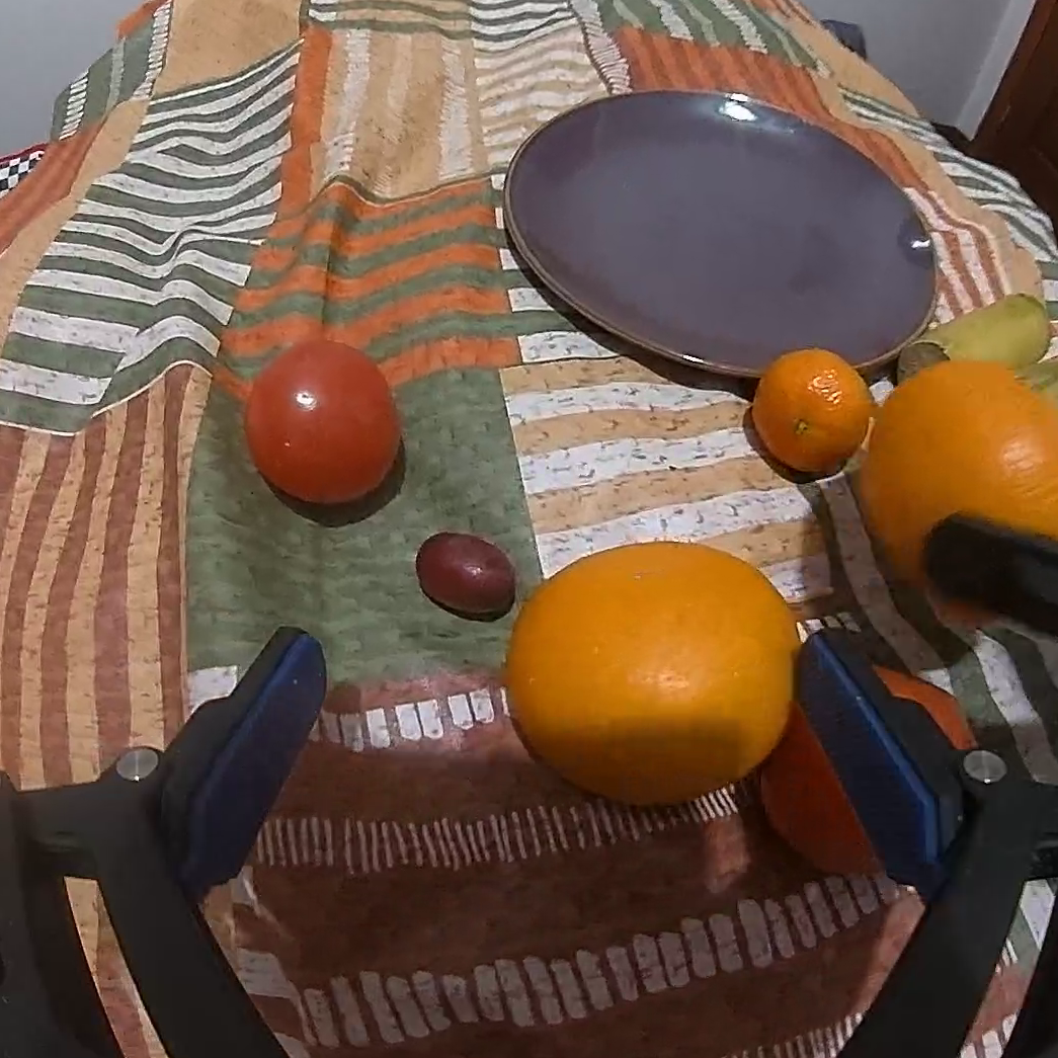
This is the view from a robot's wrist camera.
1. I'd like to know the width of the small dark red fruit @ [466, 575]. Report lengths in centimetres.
The real-world width of the small dark red fruit @ [466, 575] is close to 2.7 centimeters.
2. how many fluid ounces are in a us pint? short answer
16 fluid ounces
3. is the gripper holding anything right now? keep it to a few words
nothing held, jaws are open
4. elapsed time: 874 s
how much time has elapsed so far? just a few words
874 seconds
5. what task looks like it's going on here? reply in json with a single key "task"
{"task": "picking up fruit, possibly to put on the plate"}
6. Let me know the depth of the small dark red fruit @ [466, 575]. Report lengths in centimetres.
From the look of it, the small dark red fruit @ [466, 575] is 15.6 centimeters from the camera.
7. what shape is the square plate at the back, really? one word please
round
